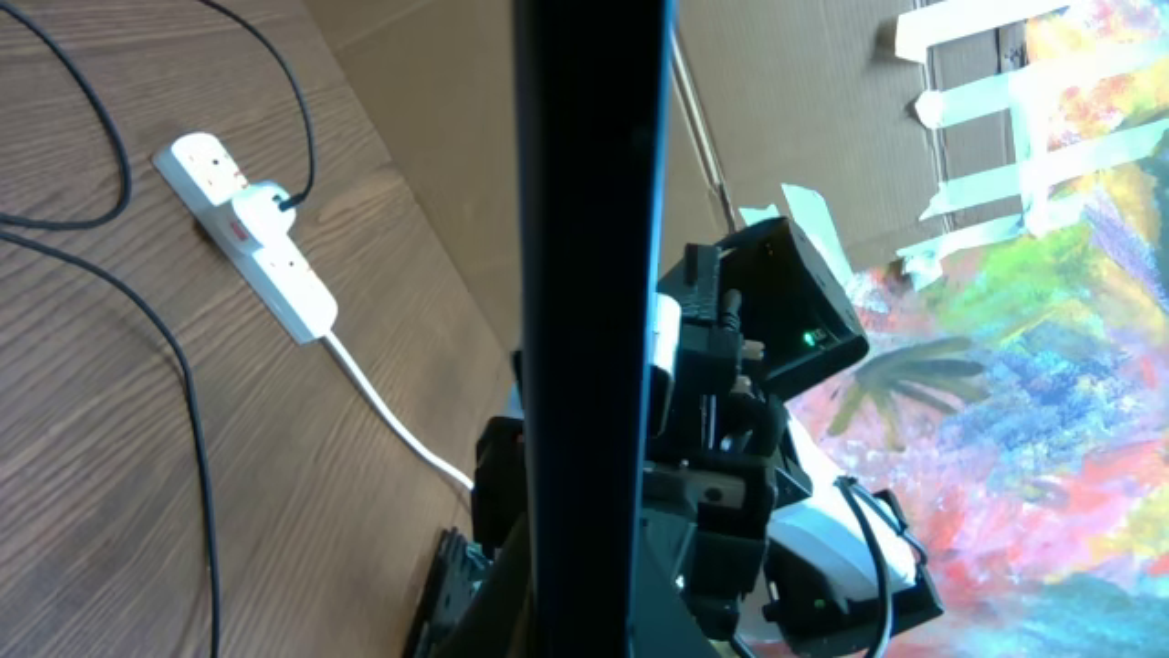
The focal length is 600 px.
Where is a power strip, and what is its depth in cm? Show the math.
Position in the image: (232, 207)
Edges: (228, 255), (283, 210)
Apparent span = √((283 - 228)² + (255 - 210)²) = 71 px
True span ≈ 6.3 cm
Depth = focal length × true span / apparent span = 600 × 6.3 / 71 = 53.2 cm
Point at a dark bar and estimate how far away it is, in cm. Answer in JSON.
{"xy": [590, 44], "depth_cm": 4.2}
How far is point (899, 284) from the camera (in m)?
0.96
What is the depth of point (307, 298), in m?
0.57
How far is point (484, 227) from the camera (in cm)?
92.9
